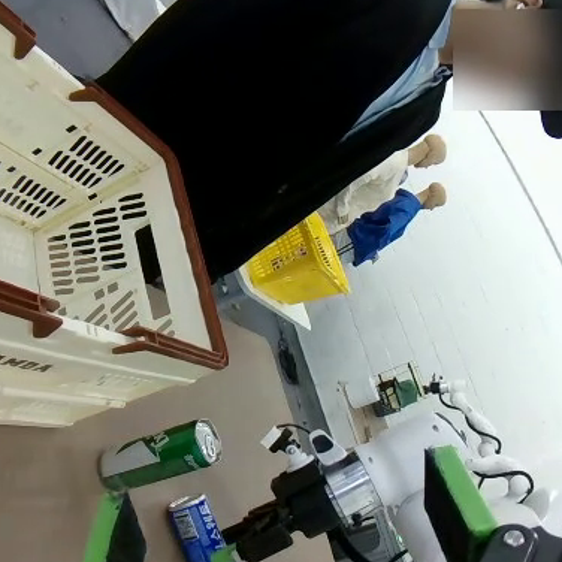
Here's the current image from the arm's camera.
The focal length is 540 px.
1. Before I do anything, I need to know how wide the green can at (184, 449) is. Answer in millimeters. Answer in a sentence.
My estimate is 47 millimetres.
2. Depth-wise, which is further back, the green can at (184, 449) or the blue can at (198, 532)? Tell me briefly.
The blue can, by depth.
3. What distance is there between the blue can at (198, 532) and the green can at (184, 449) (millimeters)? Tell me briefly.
Straight line: 169 millimetres.
